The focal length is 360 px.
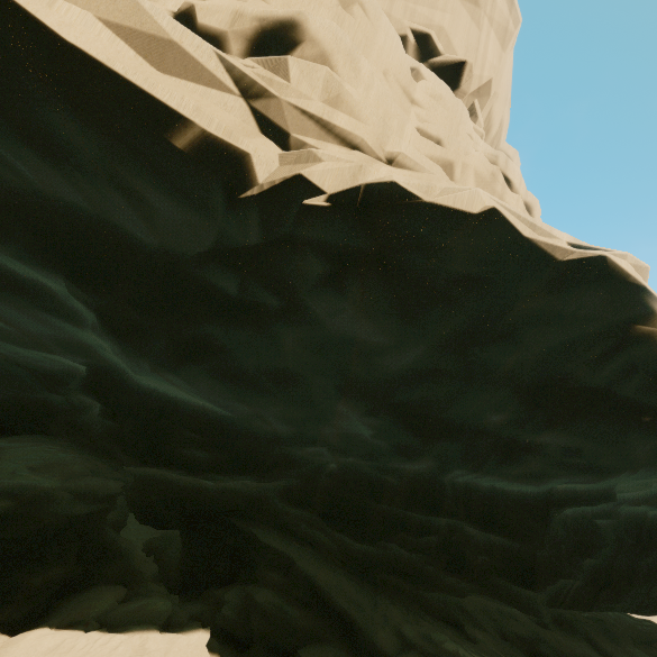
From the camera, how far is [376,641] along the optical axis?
29.8ft

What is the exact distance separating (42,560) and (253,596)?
5823mm

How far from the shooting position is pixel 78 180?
4.64 metres

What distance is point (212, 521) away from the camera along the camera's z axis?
1353 cm

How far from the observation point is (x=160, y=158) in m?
4.38

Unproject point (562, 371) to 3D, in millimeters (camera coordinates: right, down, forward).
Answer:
(4020, 736, 6091)

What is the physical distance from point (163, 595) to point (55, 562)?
2.10 meters

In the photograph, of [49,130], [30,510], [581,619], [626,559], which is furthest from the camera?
[581,619]

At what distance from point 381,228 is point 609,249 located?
10.9 feet

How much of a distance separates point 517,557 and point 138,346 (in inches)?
409

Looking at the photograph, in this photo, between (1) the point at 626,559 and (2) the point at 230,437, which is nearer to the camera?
(2) the point at 230,437

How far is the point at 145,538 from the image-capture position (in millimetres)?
31017

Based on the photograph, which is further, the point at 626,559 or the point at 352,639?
the point at 626,559

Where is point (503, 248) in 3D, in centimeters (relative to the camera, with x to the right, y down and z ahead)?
(228, -104, 464)

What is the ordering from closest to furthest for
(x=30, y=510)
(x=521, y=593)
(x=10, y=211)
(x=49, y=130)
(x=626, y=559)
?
1. (x=49, y=130)
2. (x=10, y=211)
3. (x=30, y=510)
4. (x=521, y=593)
5. (x=626, y=559)

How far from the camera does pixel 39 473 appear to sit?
7532 mm

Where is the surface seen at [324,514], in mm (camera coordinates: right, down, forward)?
(-127, 5605, 10756)

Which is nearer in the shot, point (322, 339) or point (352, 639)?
point (322, 339)

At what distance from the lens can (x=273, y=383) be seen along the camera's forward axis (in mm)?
6839

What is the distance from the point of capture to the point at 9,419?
11.1m

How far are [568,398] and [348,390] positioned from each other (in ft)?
12.6

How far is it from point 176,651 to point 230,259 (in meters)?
5.83

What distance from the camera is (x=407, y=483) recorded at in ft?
28.5
